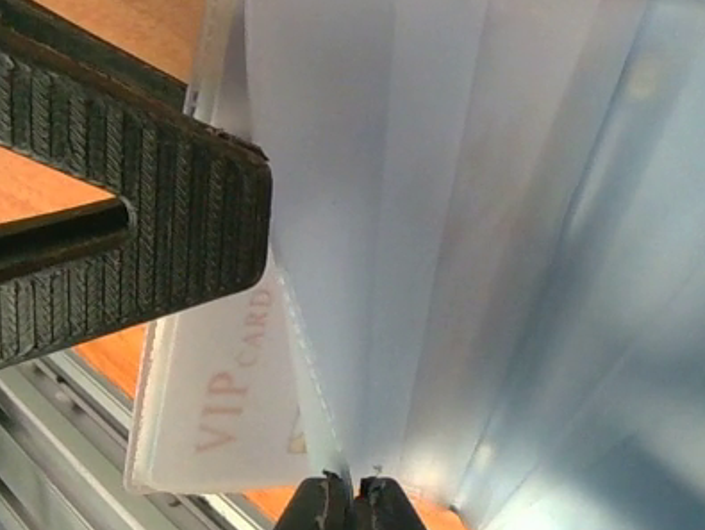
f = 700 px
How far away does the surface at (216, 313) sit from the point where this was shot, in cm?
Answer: Somewhere near 10.4 centimeters.
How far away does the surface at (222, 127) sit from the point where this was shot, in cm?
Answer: Somewhere near 8.6 centimeters.
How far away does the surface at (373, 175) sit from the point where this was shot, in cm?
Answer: Somewhere near 9.5 centimeters.
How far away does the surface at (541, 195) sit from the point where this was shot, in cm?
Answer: Somewhere near 10.8 centimeters.
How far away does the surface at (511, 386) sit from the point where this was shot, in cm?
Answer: Somewhere near 11.9 centimeters.
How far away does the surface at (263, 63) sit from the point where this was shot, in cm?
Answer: Somewhere near 8.4 centimeters.
